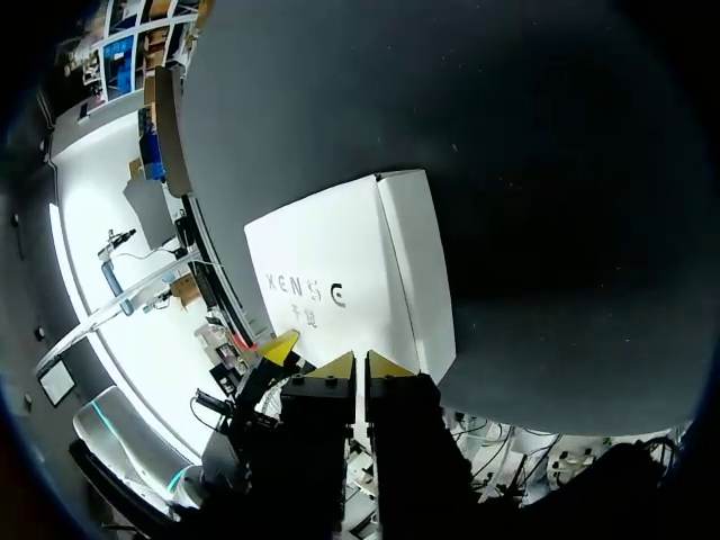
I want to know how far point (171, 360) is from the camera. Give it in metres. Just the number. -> 2.313
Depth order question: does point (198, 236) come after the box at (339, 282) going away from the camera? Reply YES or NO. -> YES.
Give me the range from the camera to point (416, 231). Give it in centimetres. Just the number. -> 11.3
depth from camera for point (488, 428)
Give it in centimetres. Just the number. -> 74.5
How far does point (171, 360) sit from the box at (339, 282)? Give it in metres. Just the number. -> 3.637
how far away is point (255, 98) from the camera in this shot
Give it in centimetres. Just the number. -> 18.4
